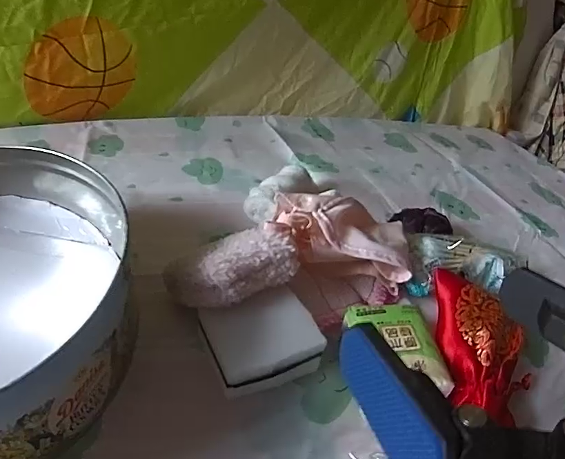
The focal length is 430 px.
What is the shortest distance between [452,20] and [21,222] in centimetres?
68.3

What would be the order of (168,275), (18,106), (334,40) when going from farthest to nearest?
(334,40)
(18,106)
(168,275)

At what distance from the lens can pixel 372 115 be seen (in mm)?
652

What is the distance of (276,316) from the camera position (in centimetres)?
22.9

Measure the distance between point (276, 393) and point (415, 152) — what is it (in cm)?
43.3

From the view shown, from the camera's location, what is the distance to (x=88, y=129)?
1.586ft

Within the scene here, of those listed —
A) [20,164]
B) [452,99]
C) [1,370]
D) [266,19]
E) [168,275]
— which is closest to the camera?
[1,370]

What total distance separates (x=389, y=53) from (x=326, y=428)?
1.852 ft

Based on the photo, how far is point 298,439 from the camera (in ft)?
0.637

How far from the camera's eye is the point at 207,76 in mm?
529

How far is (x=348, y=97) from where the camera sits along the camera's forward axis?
0.625 meters

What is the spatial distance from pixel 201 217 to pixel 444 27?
534 mm

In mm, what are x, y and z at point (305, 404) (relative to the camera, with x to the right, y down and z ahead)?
(16, 92, 212)

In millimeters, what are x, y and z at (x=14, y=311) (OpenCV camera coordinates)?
(-162, 54, 219)

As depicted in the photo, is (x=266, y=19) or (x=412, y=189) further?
(x=266, y=19)

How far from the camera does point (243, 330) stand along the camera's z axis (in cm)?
21.8

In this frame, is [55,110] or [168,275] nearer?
[168,275]

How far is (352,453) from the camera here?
0.626 ft

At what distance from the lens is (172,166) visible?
1.415ft

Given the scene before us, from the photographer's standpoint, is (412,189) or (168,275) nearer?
(168,275)

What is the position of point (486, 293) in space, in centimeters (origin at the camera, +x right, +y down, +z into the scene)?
(13.6, 4.1, 25.2)

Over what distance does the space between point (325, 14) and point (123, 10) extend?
10.92 inches

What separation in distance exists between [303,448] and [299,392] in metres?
0.035
